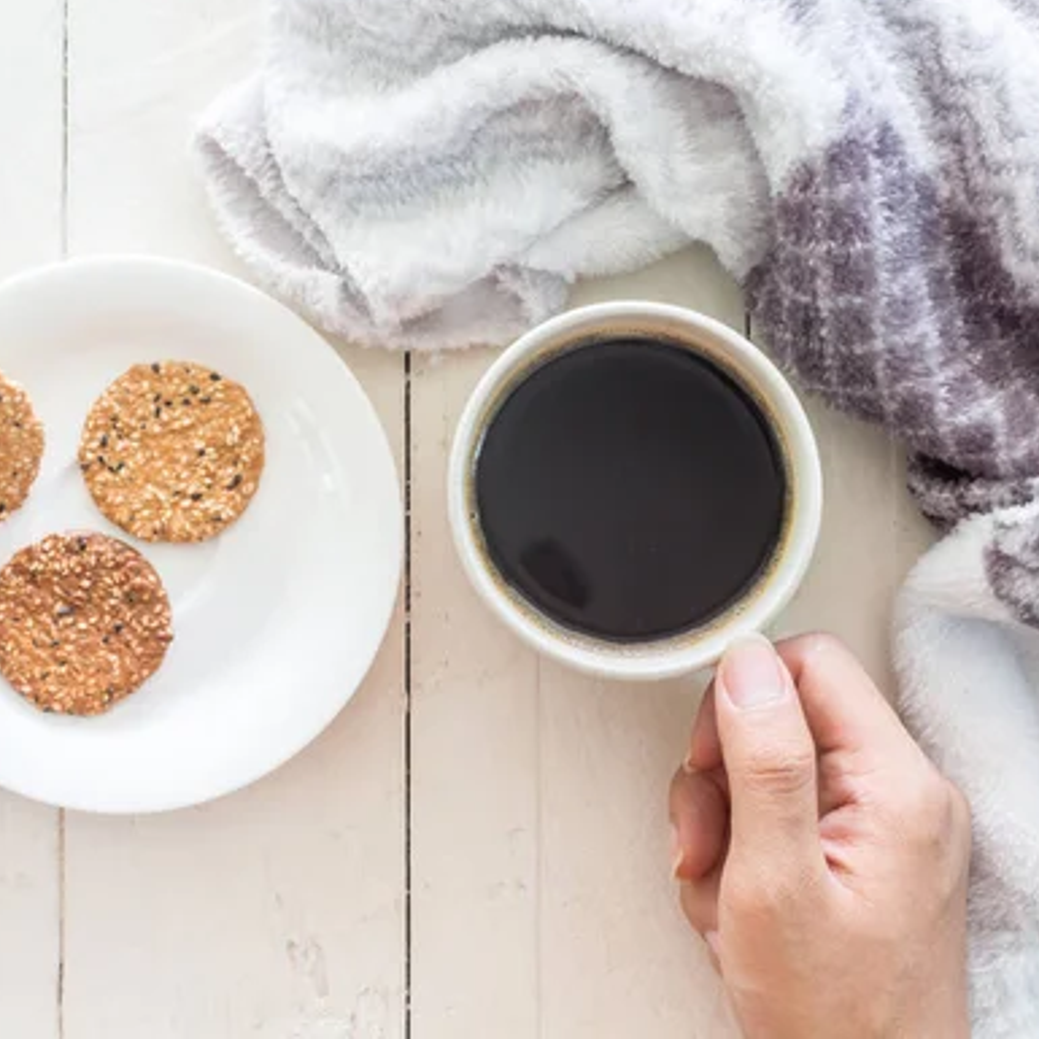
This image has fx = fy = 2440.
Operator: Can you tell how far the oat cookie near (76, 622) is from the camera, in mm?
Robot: around 722 mm
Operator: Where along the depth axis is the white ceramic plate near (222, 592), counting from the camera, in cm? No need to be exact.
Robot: around 73 cm
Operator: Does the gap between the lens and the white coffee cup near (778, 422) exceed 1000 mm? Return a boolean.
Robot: false
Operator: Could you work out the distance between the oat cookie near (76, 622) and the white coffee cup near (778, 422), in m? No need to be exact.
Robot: around 0.21 m
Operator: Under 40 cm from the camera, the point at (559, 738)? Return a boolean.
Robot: false
